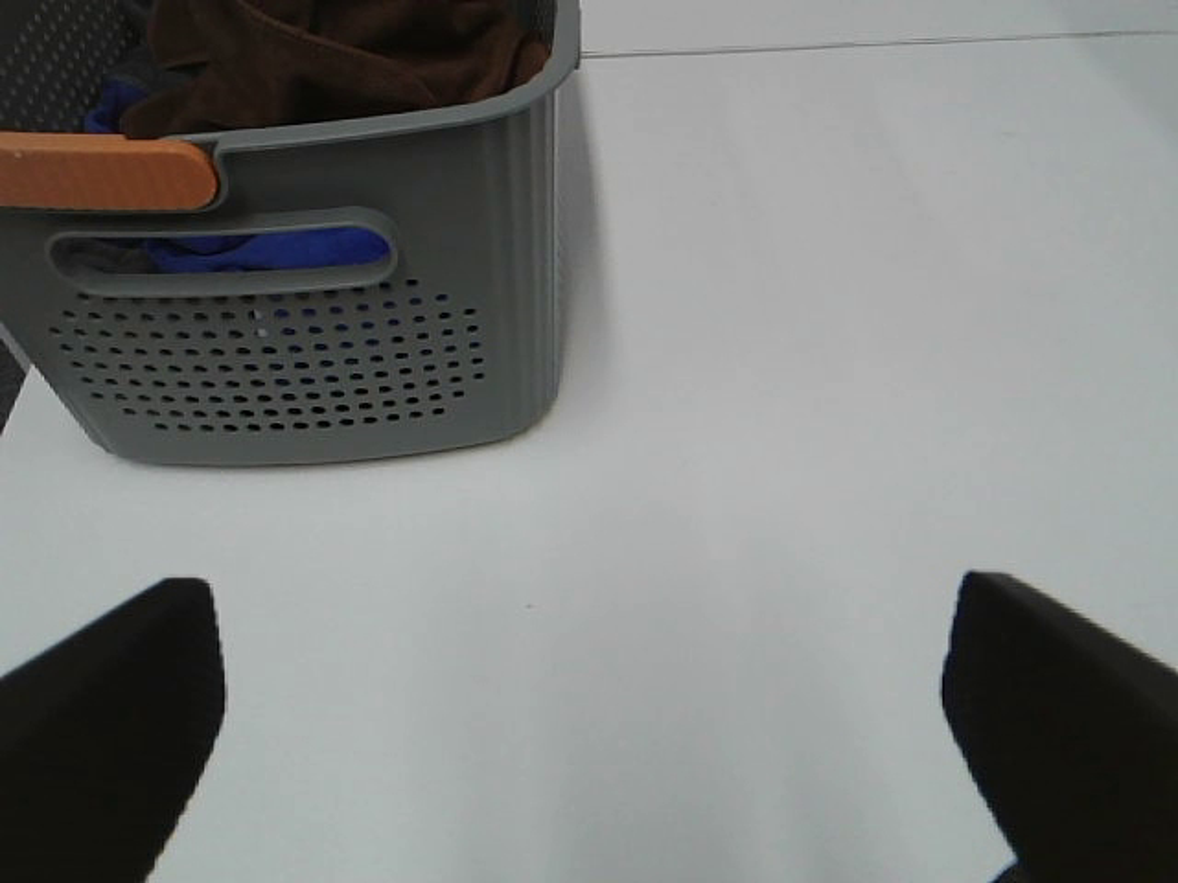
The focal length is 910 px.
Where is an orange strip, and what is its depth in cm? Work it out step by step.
Position in the image: (102, 175)
Endpoints: (108, 210), (110, 134)
Size in the image = sqrt((110 - 108)^2 + (210 - 134)^2) = 76 px
Real size: about 2.4 cm
Depth = focal length * real size / size in the image = 910 * 2.4 / 76 = 28.7 cm
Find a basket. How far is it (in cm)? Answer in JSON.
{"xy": [315, 352], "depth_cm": 37.0}
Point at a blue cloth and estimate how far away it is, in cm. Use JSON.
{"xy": [278, 249], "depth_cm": 33.8}
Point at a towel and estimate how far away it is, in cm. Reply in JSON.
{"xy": [334, 56], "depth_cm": 42.8}
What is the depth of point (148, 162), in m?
0.282
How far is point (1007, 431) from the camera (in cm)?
45.0
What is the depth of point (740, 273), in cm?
53.0
